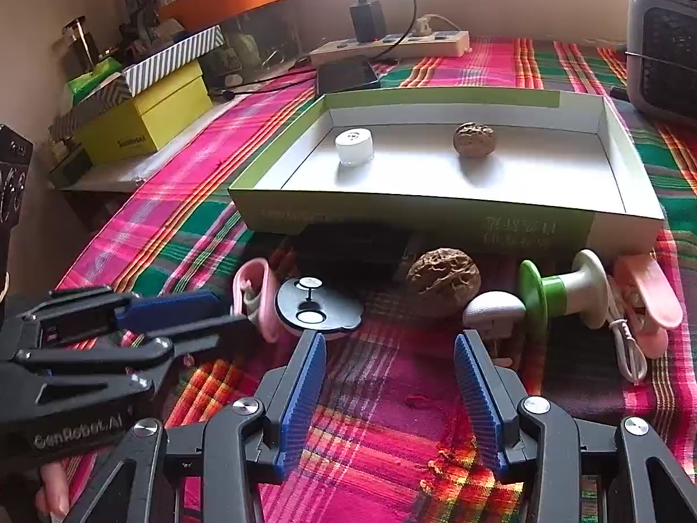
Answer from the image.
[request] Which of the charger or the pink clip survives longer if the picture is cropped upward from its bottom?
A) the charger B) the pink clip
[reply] A
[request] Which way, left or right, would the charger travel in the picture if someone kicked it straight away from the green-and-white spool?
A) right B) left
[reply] B
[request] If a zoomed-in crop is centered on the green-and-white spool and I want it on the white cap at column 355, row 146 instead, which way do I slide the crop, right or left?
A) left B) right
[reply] A
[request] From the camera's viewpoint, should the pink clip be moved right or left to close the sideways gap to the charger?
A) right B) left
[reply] A
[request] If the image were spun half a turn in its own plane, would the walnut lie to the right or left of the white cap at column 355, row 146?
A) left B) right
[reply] A
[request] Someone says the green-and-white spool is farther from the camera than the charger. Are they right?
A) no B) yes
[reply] A
